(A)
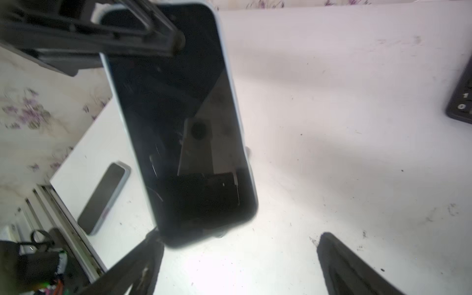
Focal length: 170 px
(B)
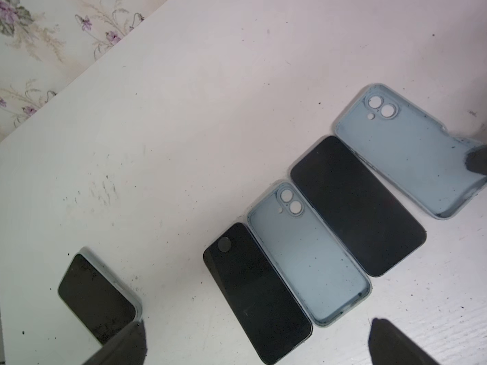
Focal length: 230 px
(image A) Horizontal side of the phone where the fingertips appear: right
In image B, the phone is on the right.
